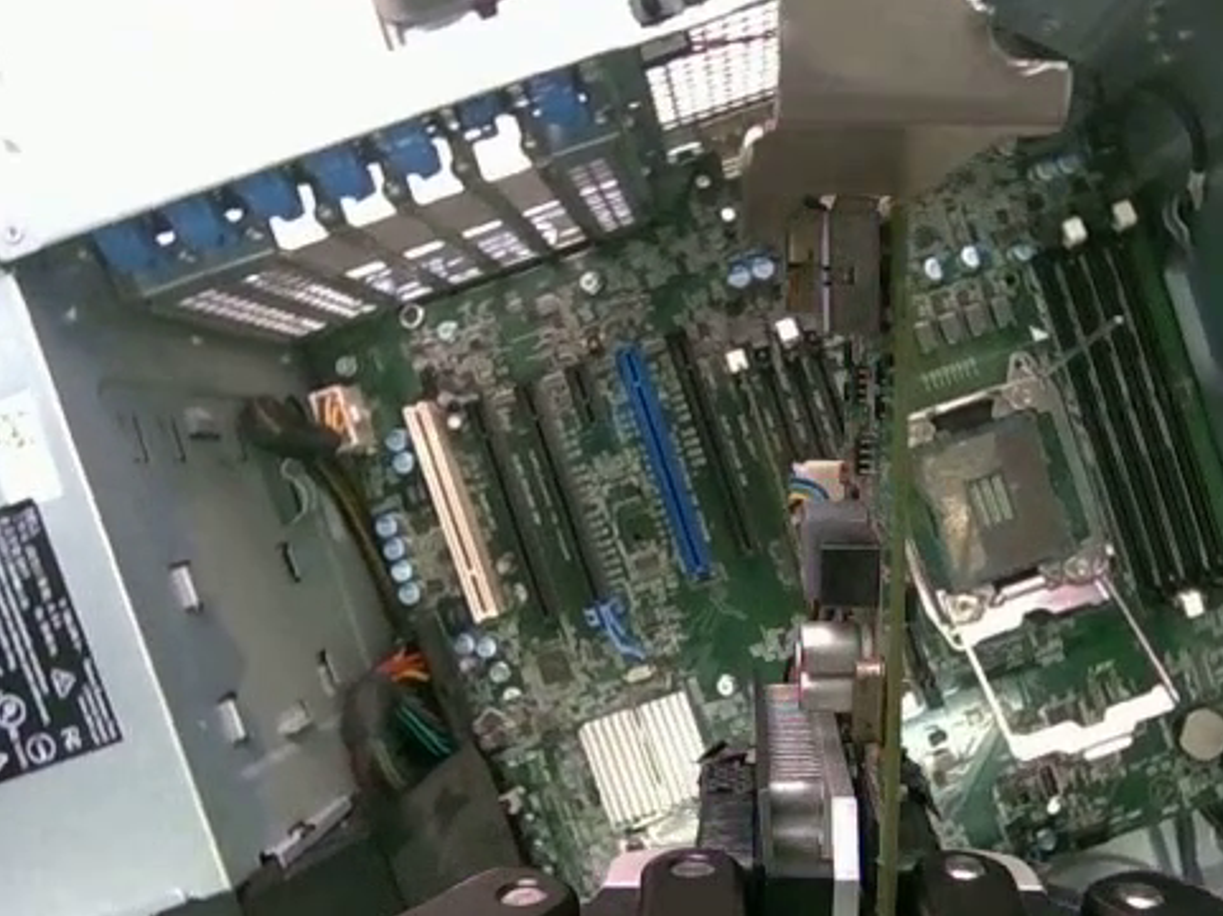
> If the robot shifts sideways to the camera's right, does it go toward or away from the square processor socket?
Toward.
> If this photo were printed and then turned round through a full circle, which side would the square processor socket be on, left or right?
Right.
